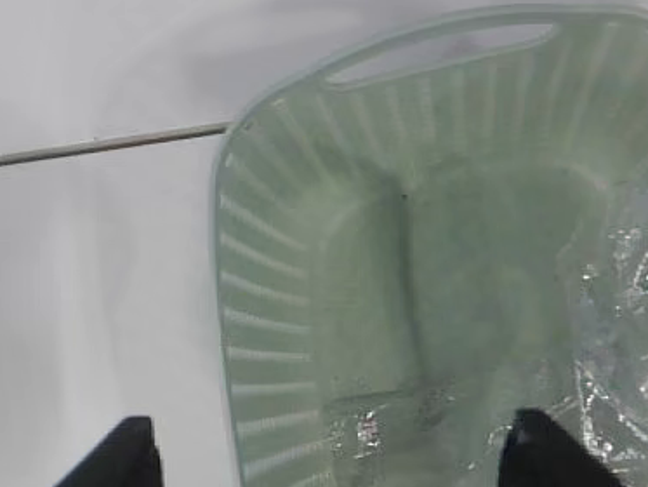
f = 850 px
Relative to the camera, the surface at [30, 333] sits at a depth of 34.6 cm.
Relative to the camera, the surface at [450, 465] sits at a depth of 31.2 cm.
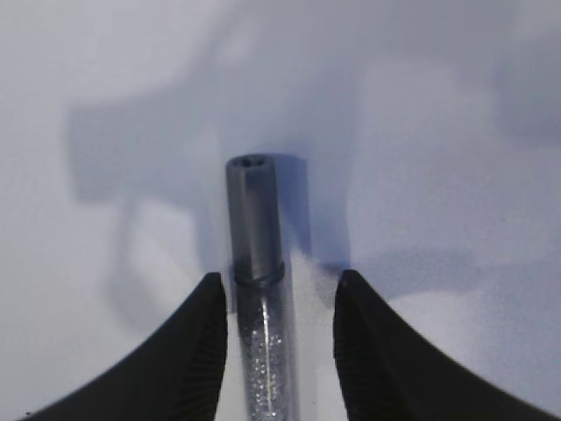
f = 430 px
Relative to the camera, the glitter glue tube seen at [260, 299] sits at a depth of 10.7 cm.
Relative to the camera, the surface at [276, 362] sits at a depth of 11.5 cm.
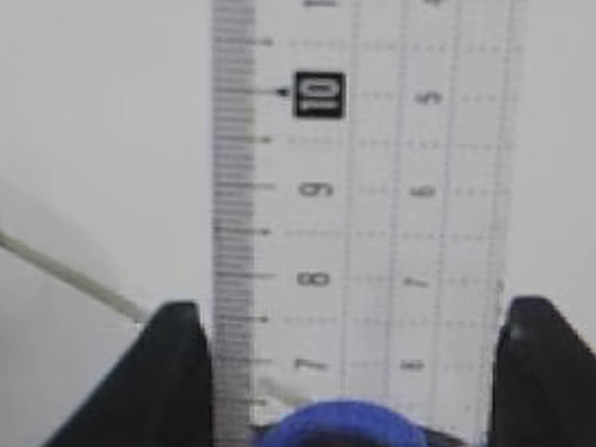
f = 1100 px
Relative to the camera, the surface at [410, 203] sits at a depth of 10.7 cm.
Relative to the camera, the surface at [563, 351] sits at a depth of 10.3 cm.
